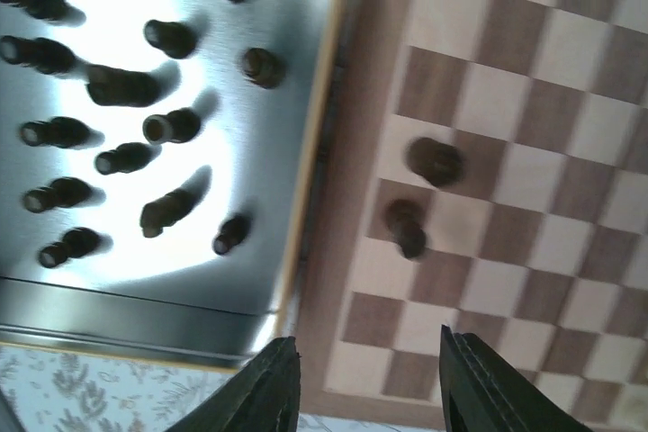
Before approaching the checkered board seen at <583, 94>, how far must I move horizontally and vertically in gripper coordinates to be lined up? right 9.8 cm and up 4.7 cm
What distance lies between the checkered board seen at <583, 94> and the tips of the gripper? 16.4 cm
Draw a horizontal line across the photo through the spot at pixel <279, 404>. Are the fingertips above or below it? above
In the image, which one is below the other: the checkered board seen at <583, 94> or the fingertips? the fingertips
